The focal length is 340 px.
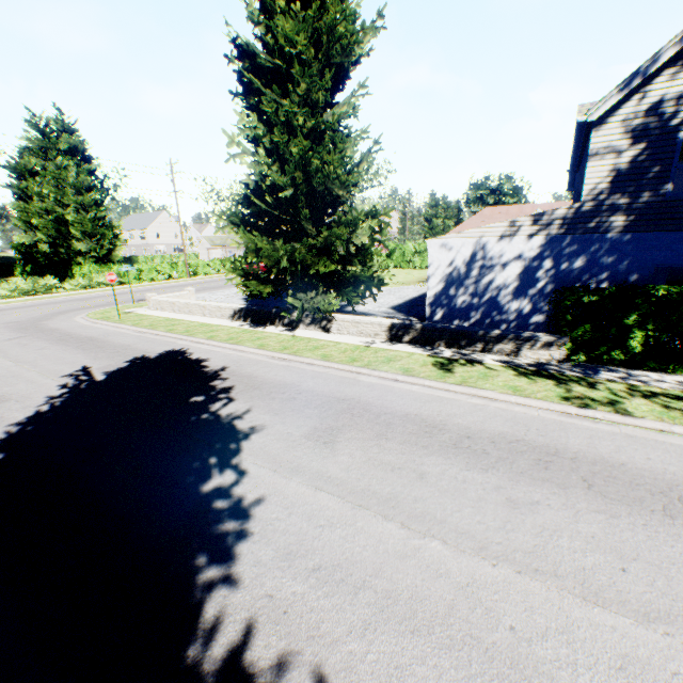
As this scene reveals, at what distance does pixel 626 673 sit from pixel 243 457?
5148 mm

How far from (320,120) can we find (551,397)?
10.7 m

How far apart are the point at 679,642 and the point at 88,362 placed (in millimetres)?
14057

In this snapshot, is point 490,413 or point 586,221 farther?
point 586,221

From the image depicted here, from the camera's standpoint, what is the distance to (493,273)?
42.8ft

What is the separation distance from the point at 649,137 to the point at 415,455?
11.8 m

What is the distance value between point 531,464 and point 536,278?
9.00 metres

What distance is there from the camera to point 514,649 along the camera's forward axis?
120 inches

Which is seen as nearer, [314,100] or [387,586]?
[387,586]

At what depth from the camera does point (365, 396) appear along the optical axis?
809 cm

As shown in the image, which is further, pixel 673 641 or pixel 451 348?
pixel 451 348

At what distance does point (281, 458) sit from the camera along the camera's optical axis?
584 cm

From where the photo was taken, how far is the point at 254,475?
214 inches

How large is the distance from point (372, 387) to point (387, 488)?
3637mm

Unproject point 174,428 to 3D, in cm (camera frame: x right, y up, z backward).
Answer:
(-339, -176, -692)

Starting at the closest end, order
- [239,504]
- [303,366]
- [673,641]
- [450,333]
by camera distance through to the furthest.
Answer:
[673,641] → [239,504] → [303,366] → [450,333]

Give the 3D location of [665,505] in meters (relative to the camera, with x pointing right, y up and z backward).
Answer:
(4.35, -2.20, -4.58)

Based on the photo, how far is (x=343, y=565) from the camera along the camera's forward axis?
3885 mm

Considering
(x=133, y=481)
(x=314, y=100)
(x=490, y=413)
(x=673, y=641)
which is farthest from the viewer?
(x=314, y=100)

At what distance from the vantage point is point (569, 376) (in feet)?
28.2

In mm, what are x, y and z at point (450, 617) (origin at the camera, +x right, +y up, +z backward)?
(1062, -2677, -3314)

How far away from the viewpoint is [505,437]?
6270 mm

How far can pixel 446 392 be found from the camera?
323 inches
